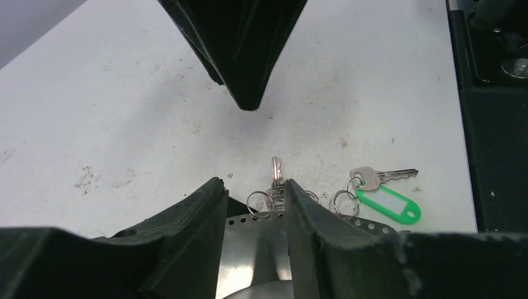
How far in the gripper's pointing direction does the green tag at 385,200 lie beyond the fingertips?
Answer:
0.9 in
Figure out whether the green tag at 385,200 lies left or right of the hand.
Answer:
right
